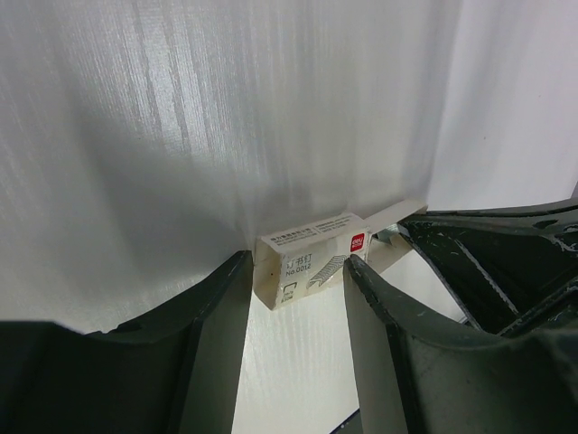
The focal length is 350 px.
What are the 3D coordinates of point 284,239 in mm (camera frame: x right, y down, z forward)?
(-4, 9, 149)

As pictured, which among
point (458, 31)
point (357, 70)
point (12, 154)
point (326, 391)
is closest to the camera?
point (12, 154)

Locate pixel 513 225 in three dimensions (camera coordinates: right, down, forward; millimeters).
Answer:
(103, 4, 163)

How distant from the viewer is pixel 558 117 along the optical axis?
0.322 meters

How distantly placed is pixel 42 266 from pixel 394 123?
0.157m

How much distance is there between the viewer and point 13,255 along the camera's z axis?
0.318 ft

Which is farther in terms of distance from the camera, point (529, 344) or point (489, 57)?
point (489, 57)

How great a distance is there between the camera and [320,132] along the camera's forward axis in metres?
0.148

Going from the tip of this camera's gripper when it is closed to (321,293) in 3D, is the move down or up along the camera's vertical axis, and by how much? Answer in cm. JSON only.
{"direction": "down", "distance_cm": 2.3}

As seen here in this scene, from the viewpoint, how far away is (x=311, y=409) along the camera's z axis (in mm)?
248

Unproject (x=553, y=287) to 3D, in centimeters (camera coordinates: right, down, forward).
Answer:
(11.5, 3.1, 15.5)

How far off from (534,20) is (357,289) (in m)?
0.225

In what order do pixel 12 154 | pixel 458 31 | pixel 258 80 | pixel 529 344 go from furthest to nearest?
1. pixel 458 31
2. pixel 258 80
3. pixel 12 154
4. pixel 529 344

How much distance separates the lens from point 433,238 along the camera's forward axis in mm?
199

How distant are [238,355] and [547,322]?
0.132 m

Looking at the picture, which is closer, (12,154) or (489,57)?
(12,154)

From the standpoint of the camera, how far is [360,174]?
0.579 ft

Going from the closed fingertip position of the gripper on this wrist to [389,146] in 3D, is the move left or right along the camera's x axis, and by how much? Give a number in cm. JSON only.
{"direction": "right", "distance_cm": 4.9}

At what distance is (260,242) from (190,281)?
3.2 centimetres

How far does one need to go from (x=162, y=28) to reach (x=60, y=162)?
46 mm

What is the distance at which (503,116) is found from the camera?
0.820 ft

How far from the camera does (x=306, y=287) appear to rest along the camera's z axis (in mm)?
157

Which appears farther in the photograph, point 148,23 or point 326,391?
point 326,391

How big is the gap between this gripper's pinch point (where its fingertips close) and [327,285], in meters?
0.026

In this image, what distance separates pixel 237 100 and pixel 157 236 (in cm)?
5.4

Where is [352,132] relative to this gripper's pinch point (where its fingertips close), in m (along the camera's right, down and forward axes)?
(0.026, -0.058, 0.011)

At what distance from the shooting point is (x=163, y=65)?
3.96 inches
